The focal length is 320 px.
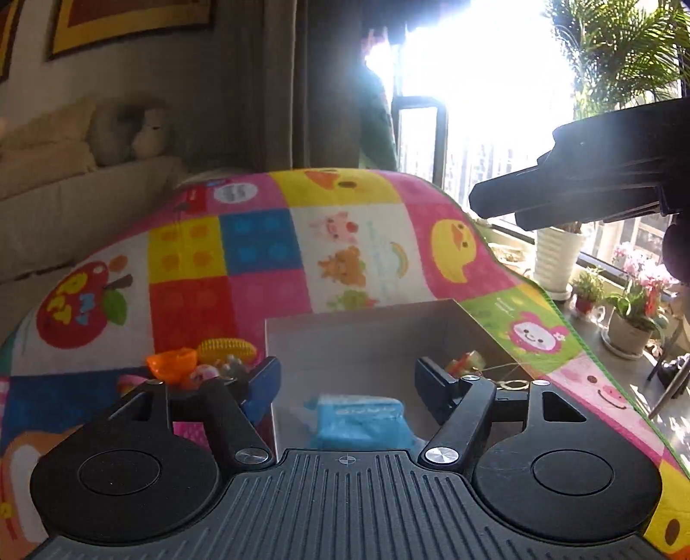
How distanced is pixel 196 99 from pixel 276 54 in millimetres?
554

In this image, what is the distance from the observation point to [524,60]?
1472 mm

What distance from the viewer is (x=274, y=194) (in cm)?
46.4

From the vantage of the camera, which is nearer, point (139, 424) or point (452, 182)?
point (139, 424)

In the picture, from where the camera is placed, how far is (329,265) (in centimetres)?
43.4

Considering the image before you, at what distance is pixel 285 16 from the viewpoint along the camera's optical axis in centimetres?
54.8

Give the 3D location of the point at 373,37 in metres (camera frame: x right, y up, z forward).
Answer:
(0.181, 1.653, 1.679)

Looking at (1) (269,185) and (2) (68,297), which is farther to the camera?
(1) (269,185)

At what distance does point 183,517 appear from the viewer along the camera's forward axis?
0.04m

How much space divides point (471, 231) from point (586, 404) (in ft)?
1.29

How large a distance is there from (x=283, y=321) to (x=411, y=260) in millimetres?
273

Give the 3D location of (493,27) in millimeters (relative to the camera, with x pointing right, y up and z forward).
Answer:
(991, 1729, 1466)

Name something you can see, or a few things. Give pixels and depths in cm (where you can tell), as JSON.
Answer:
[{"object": "patchwork mat", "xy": [267, 254], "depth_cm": 40.3}, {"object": "small toy", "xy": [468, 362]}, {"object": "blue packet", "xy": [358, 420]}, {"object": "open box", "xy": [379, 340], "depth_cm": 32.4}]

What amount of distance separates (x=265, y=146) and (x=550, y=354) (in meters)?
0.73

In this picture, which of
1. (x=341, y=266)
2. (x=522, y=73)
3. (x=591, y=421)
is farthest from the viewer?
(x=522, y=73)

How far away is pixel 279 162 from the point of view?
71.6 centimetres

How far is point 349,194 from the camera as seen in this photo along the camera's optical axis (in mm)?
502

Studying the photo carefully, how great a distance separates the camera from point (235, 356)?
293mm
